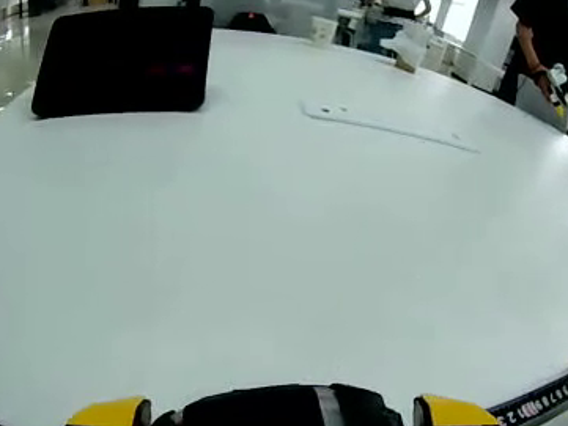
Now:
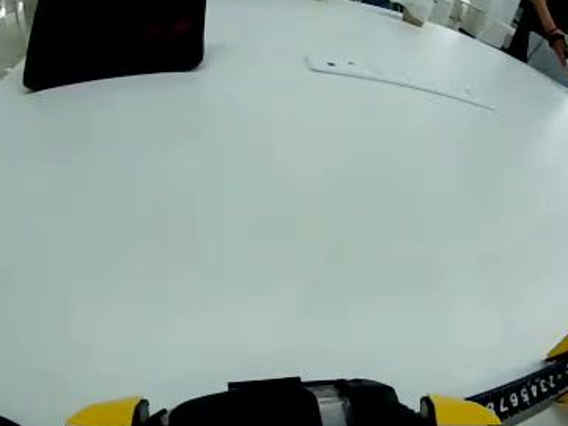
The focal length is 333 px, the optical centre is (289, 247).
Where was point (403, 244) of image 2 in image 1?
[392, 281]
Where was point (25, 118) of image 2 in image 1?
[29, 145]
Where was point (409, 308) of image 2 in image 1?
[398, 342]
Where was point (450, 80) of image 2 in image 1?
[441, 126]
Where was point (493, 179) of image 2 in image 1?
[480, 220]
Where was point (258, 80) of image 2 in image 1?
[256, 124]
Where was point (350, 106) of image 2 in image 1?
[343, 151]
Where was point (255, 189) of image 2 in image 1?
[252, 228]
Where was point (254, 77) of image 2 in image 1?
[252, 121]
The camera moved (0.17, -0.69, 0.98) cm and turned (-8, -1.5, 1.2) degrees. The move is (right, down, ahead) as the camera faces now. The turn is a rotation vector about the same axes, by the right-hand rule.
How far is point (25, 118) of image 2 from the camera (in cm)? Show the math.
In image 1: (29, 145)
Lens distortion: too large to triangulate
Estimated depth ≈ 26.0 cm
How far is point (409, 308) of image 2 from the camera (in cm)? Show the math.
In image 1: (398, 342)
Lens distortion: too large to triangulate
Estimated depth ≈ 19.2 cm
